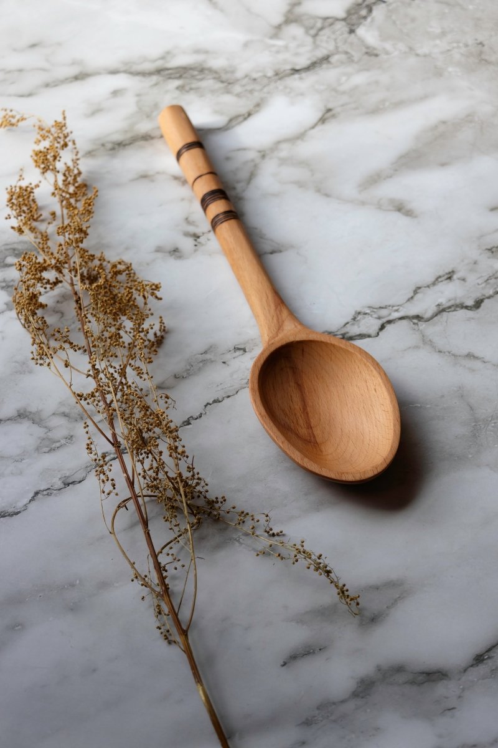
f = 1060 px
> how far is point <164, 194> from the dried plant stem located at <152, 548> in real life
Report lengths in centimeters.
Around 20.9 cm, point to point.
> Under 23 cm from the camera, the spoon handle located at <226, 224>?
no
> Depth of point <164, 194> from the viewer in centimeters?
57.9 cm.
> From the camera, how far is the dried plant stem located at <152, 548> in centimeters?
Around 46.2 cm.
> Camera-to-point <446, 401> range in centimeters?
Point <446, 401> sits about 50.9 cm away.
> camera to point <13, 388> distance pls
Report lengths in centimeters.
Roughly 52.0 cm from the viewpoint.
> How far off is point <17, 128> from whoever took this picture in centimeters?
Around 60.2 cm.
